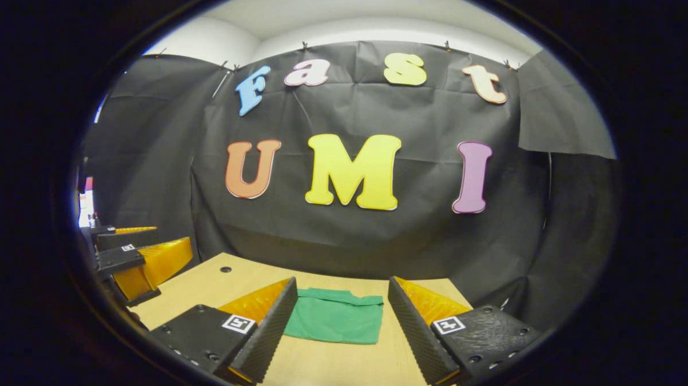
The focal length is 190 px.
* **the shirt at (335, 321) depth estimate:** 41.7 centimeters
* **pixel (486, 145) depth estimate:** 57.9 centimeters
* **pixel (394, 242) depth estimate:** 66.4 centimeters
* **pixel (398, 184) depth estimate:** 65.9 centimeters
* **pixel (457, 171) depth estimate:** 61.2 centimeters
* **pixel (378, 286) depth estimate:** 63.5 centimeters
